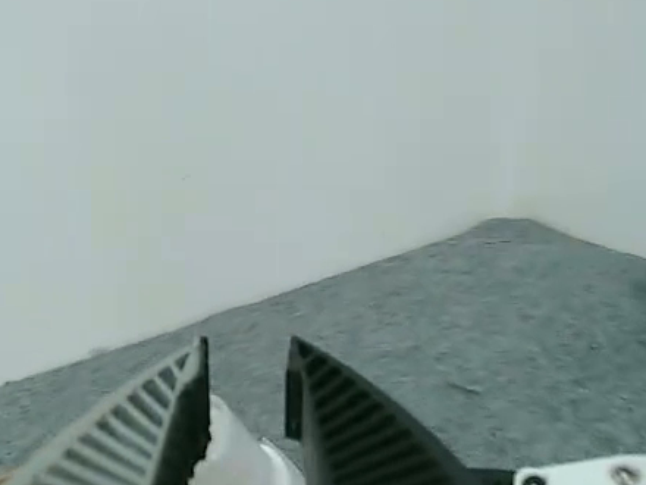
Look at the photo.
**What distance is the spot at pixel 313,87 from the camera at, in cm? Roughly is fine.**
approx. 61 cm

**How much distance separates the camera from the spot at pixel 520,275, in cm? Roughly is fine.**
approx. 68 cm

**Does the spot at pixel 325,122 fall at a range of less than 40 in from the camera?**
yes

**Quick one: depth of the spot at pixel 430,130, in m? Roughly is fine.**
approx. 0.73 m

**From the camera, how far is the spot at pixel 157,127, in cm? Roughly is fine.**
approx. 52 cm

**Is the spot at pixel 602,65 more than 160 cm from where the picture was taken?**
no

